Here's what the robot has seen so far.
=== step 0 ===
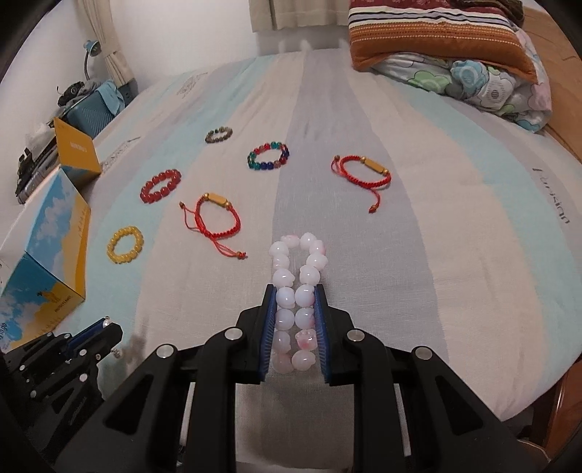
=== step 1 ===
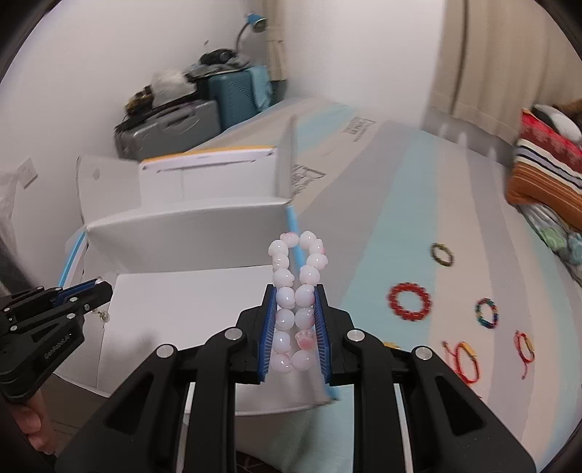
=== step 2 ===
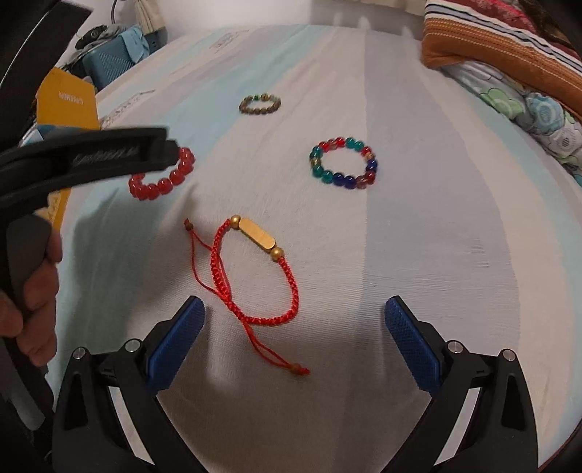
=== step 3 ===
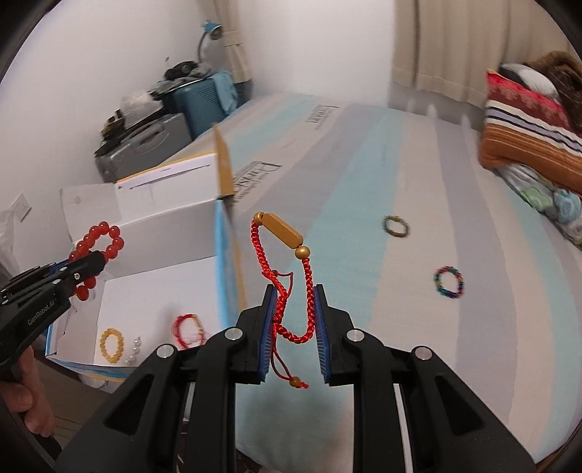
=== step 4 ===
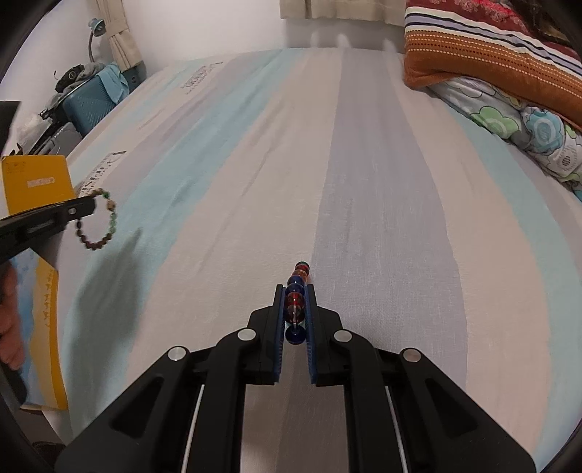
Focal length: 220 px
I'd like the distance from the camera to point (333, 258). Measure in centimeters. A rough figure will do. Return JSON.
{"value_cm": 20}

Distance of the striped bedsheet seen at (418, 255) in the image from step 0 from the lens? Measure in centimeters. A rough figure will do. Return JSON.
{"value_cm": 19}

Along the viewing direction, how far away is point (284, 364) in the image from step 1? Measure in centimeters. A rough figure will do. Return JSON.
{"value_cm": 10}

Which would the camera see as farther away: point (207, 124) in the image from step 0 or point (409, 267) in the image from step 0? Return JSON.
{"value": "point (207, 124) in the image from step 0"}

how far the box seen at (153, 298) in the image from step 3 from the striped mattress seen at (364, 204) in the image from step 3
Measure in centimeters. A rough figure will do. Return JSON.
{"value_cm": 47}

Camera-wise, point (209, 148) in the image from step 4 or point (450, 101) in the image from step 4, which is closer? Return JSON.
{"value": "point (209, 148) in the image from step 4"}

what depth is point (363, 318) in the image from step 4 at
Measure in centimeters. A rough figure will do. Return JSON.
{"value_cm": 17}

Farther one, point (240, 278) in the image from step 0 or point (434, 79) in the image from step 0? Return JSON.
{"value": "point (434, 79) in the image from step 0"}

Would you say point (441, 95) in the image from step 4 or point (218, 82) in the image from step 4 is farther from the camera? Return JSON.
{"value": "point (218, 82) in the image from step 4"}

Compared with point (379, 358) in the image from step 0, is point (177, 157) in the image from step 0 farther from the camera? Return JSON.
{"value": true}

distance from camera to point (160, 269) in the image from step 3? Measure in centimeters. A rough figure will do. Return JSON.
{"value_cm": 38}

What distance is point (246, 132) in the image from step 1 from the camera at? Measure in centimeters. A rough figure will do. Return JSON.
{"value_cm": 78}

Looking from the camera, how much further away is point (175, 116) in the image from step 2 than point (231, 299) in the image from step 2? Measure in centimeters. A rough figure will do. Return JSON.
{"value_cm": 14}

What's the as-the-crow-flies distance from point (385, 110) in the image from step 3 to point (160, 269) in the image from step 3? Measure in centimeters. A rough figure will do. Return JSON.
{"value_cm": 114}

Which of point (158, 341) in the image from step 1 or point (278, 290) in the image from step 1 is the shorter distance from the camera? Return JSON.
{"value": "point (278, 290) in the image from step 1"}

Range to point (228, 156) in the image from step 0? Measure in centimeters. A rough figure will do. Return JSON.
{"value_cm": 32}

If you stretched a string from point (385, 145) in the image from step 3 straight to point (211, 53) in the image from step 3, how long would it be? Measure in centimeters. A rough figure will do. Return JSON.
{"value_cm": 116}

